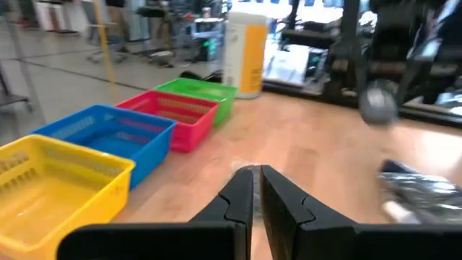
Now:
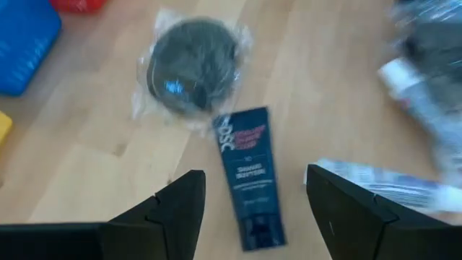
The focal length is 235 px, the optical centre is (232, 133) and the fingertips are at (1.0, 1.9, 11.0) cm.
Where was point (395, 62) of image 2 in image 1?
[391, 202]
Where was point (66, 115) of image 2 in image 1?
[162, 209]
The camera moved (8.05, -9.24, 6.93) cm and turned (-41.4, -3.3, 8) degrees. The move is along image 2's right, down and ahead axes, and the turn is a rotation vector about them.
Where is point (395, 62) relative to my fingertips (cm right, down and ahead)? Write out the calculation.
Match in image 1: (391, 202)
Lens distortion: small
Corrected for the turn = (391, 202) rotated by (41.4, 3.3, -8) degrees = (425, -6)
Shift in y = -6 - 62 = -68 px
Pixels from centre = -6 - 133 = -139 px
Depth = (focal length · move down - pixels from centre · move ahead) / shift = (235 · (-9.24) - (-139) · 6.93) / (-68) = (-2171.4 - (-963.27)) / (-68) = -1208.13 / (-68) = 17.8 cm
Right of the camera ≈ 12.5 cm
Down from the camera ≈ -5.4 cm
From the fingertips = (right, down, depth) - fingertips = (12.5, -5.4, 17.8) - (1.0, 1.9, 11.0) = (11.5, -7.3, 6.8) cm
Would closing now pinch that exact spot? no
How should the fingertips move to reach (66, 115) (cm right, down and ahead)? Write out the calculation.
Match in image 1: (162, 209)
Lens distortion: small
Corrected for the turn = (162, 209) rotated by (41.4, 3.3, -8) degrees = (174, 40)
Shift in x = 174 - 66 = 108 px
Pixels from centre = 174 - 232 = -58 px
Depth = (focal length · move right - pixels from centre · move ahead) / shift = (235 · 8.05 - (-58) · 6.93) / 108 = (1891.75 - (-401.94)) / 108 = 2293.69 / 108 = 21.2 cm
Right of the camera ≈ -15.2 cm
Down from the camera ≈ -1.6 cm
From the fingertips = (right, down, depth) - fingertips = (-15.2, -1.6, 21.2) - (1.0, 1.9, 11.0) = (-16.2, -3.5, 10.2) cm
Would closing now pinch that exact spot? no
